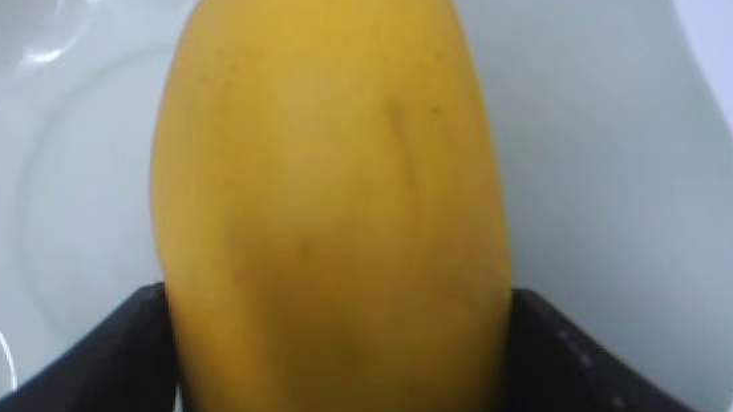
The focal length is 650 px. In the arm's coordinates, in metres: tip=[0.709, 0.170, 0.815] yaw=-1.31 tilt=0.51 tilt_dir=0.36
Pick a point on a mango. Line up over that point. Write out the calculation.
Mango: at (333, 172)
Where the gripper would land: (332, 333)
Error right in the picture ≈ 0.001 m
Error up in the picture ≈ 0.024 m
Picture right, in the arm's axes = (cos(yaw), sin(yaw)) = (cos(-1.31), sin(-1.31)) = (0.258, -0.966)
Picture up, in the arm's axes = (-sin(yaw), cos(yaw)) = (0.966, 0.258)
Move = error right · picture right + error up · picture up = 0.001 · (0.258, -0.966) + 0.024 · (0.966, 0.258) = (0.023, 0.005) m
Goal = tip + move = (0.709, 0.170) + (0.023, 0.005) = (0.732, 0.175) m
Length of the move = √(0.023² + 0.005²) = 0.024 m
Lined up already (within 0.02 m)? 0.024 ≥ 0.02, so no
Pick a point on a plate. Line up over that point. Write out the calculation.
Plate: at (43, 80)
Where the gripper would land: (332, 333)
Error right in the picture ≈ -0.079 m
Error up in the picture ≈ 0.059 m
Picture right, in the arm's axes = (cos(yaw), sin(yaw)) = (cos(-1.31), sin(-1.31)) = (0.258, -0.966)
Picture up, in the arm's axes = (-sin(yaw), cos(yaw)) = (0.966, 0.258)
Move = error right · picture right + error up · picture up = -0.079 · (0.258, -0.966) + 0.059 · (0.966, 0.258) = (0.037, 0.092) m
Goal = tip + move = (0.709, 0.170) + (0.037, 0.092) = (0.746, 0.262) m
Length of the move = √(0.037² + 0.092²) = 0.099 m
Lined up already (within 0.02 m)? 0.099 ≥ 0.02, so no
